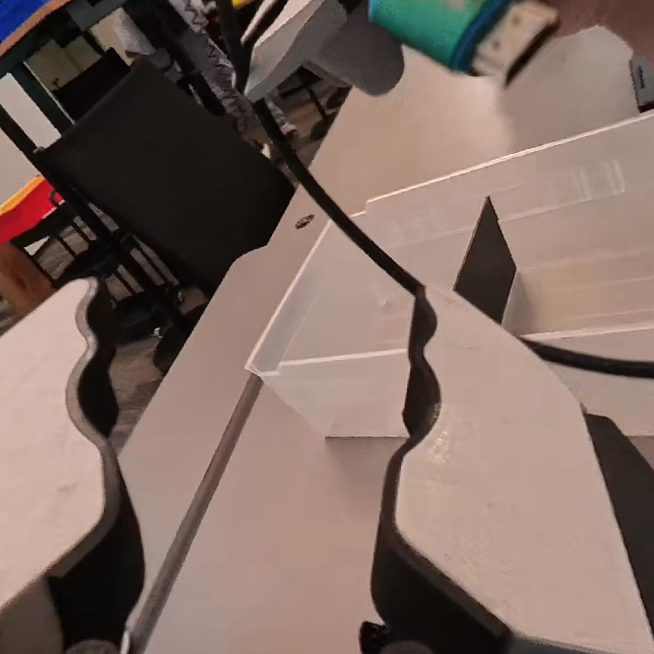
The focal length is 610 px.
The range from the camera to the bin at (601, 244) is 516 millimeters.
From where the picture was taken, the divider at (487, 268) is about 506 millimeters away.
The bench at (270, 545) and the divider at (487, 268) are 276 millimeters apart.
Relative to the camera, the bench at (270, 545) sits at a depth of 465 millimeters.
